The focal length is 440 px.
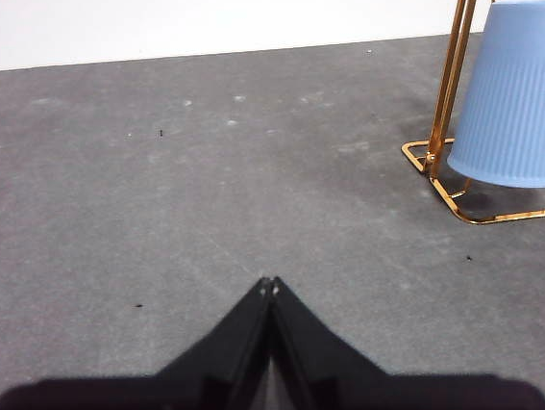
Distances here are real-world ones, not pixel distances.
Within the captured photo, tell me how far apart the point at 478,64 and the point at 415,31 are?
0.492 metres

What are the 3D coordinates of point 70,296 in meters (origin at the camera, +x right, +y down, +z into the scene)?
(-0.127, 0.058, 0.276)

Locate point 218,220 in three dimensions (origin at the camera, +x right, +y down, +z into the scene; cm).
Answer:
(-4.2, 1.2, 33.6)

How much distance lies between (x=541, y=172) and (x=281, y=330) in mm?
245

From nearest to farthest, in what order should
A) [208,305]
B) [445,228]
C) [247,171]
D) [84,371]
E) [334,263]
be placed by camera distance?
[84,371] < [208,305] < [334,263] < [445,228] < [247,171]

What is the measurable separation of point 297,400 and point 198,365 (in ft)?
0.066

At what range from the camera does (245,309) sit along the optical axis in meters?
0.107

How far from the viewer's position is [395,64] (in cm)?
61.9

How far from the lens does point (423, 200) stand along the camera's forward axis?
35.3 centimetres

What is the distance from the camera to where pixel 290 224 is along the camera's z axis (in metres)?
0.332

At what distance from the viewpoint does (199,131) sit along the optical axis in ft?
1.522

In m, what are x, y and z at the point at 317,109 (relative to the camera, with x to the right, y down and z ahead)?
(0.052, -0.111, 0.505)

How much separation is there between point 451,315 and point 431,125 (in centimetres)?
26.0

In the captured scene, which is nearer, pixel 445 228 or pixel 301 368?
pixel 301 368

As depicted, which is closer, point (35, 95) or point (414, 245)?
point (414, 245)

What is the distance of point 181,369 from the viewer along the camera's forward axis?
8.0cm

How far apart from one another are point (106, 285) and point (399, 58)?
535 mm

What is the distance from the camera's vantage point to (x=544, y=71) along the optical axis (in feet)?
0.835

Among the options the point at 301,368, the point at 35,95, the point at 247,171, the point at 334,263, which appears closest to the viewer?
the point at 301,368

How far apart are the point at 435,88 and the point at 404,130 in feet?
0.426

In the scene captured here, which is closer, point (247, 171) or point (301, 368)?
point (301, 368)

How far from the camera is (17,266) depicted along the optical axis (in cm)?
29.9

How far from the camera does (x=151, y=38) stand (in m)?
0.663
